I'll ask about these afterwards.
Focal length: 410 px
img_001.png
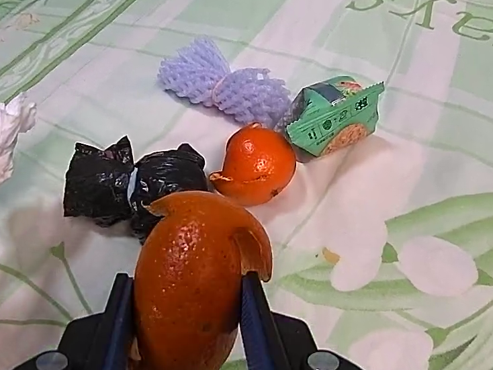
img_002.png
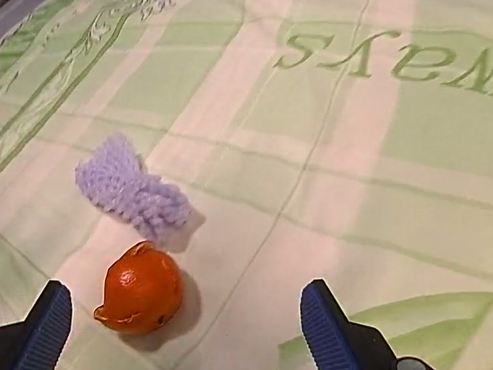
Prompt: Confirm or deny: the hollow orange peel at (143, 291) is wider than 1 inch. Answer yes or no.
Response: yes

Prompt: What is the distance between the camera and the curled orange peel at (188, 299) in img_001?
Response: ~4 inches

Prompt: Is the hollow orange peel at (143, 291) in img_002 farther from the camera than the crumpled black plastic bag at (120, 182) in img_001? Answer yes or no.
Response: no

